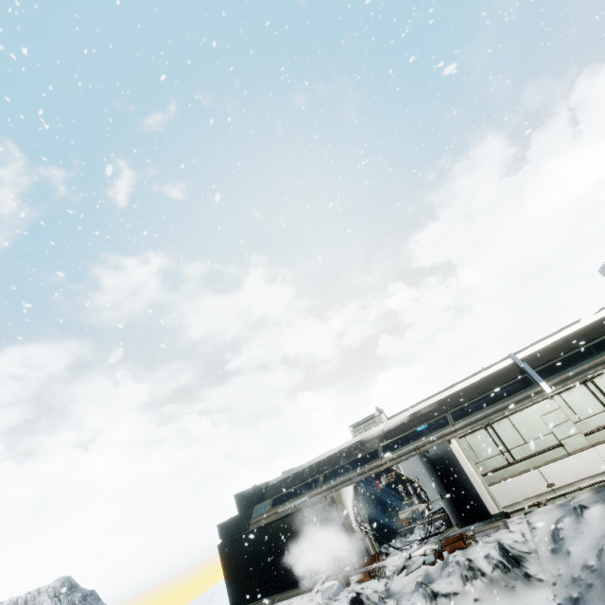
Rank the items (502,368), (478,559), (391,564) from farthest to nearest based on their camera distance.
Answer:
(502,368) > (391,564) > (478,559)

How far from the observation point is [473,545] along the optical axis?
9844 millimetres

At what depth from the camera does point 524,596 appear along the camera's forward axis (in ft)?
24.5

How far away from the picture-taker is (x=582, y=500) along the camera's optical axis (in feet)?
31.2

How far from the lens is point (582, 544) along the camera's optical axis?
7.72 m

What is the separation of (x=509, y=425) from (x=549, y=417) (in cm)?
132

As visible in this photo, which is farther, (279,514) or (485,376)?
(279,514)

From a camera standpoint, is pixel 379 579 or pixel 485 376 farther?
pixel 485 376

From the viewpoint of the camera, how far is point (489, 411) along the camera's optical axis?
40.0ft

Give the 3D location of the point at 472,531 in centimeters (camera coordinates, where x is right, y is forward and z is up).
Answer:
(590, 1052, -797)

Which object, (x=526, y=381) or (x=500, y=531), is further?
(x=526, y=381)

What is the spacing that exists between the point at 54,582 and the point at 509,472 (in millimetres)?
21950

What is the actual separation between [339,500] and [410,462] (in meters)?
3.84

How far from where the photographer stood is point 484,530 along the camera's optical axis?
10438mm

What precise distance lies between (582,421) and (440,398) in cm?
583

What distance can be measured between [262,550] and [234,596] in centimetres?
289

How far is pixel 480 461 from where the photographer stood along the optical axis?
1151 cm

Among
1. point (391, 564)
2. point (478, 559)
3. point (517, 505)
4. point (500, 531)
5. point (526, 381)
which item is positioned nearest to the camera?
point (478, 559)

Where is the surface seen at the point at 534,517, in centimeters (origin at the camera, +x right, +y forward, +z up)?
(769, 1002, -713)

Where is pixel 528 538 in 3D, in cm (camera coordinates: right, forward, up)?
(699, 934, -728)

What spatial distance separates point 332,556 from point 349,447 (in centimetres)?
488

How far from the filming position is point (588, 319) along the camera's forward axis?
1319 centimetres

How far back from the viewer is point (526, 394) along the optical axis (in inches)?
460
